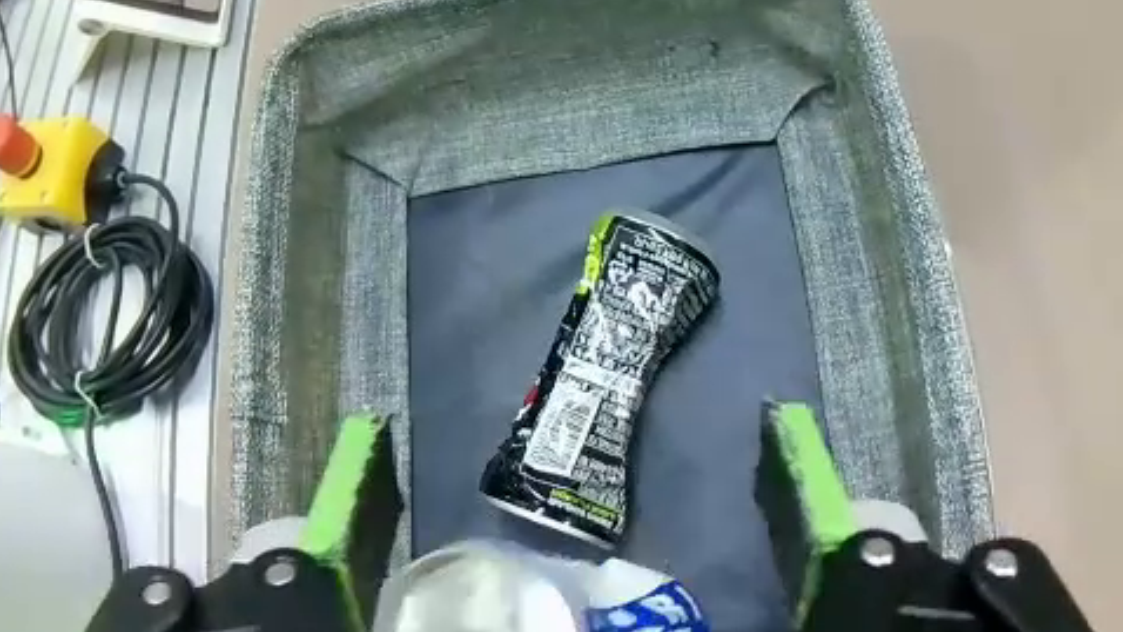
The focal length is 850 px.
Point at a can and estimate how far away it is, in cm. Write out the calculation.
Location: (557, 475)
Endpoints: (543, 525), (676, 229)
Apparent span = sqrt((676 - 543)**2 + (525 - 229)**2) = 325 px
Physical span ~ 11.3 cm
Depth = focal length * physical span / apparent span = 850 * 11.3 / 325 = 29.6 cm
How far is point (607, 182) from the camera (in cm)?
35.2
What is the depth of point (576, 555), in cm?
29.2
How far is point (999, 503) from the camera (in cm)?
27.2
